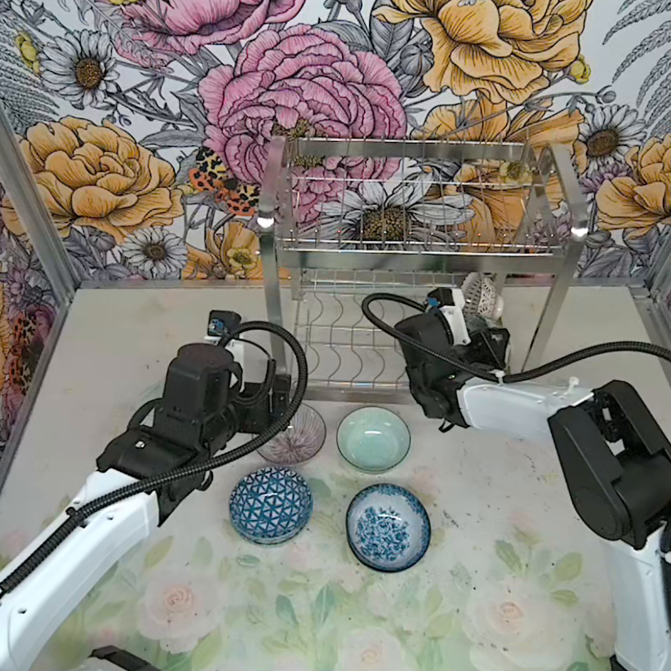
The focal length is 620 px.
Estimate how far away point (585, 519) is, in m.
0.60
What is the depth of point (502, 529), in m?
0.92
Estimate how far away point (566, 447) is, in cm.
58.3
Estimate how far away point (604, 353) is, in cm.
62.6
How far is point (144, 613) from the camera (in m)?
0.83
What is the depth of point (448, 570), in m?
0.88
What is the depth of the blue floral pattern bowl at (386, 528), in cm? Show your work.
Actual size ≈ 11.7 cm
Edges: (356, 558), (417, 498)
Apparent size = √((417 − 356)² + (558 − 498)²) = 86 px
Distance = focal length × actual size ÷ apparent size = 620 × 11.7 ÷ 86 = 84.3 cm
